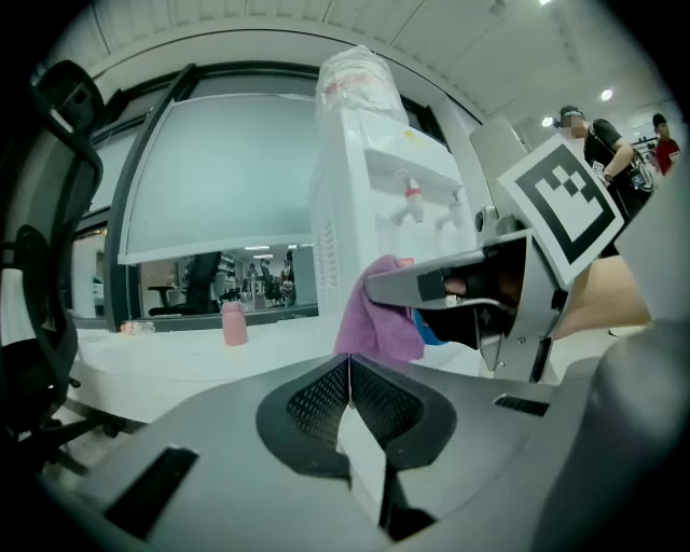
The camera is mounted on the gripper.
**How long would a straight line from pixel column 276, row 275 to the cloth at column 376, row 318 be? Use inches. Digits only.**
35.2

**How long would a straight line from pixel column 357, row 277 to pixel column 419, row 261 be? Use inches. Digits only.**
5.3

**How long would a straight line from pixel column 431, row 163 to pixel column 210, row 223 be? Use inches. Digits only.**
36.9

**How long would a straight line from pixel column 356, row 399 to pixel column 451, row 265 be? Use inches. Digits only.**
4.3

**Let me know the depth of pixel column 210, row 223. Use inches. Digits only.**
26.0

